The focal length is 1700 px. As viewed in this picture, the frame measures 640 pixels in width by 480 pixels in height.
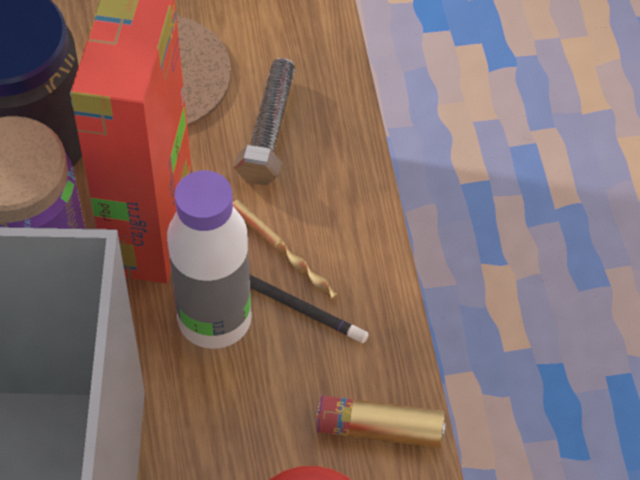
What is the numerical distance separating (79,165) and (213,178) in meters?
0.187

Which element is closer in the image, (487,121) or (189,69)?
(189,69)

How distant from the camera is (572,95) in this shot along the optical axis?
73.83 inches

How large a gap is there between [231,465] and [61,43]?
0.260 meters

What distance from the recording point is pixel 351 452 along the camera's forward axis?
95.3 cm

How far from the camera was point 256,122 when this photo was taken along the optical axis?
105.8cm

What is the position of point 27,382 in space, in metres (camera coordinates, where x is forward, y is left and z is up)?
(0.957, 0.165, -0.080)

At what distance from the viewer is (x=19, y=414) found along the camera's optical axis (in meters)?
0.961

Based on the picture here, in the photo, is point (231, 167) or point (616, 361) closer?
point (231, 167)

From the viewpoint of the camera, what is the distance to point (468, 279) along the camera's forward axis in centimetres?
174.6

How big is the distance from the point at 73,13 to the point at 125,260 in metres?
0.212

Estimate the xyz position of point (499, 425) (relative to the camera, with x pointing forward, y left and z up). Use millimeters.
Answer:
(1656, -175, -181)

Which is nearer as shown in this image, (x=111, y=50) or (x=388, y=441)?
(x=111, y=50)

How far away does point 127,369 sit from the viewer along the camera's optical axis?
886mm

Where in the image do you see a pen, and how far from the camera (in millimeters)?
[308, 309], 995 millimeters

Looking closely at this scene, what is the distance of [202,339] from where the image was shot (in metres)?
0.981

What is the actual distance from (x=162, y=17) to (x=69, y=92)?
0.424ft

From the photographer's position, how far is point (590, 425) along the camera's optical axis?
1.657 meters
